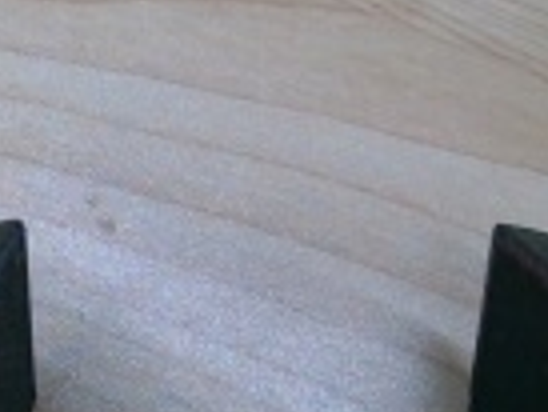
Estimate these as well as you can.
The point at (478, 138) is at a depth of 0.134 m.
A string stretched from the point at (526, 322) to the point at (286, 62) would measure 0.065 m.
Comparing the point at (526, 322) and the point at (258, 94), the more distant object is the point at (258, 94).
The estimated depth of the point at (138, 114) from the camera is 0.132 m.
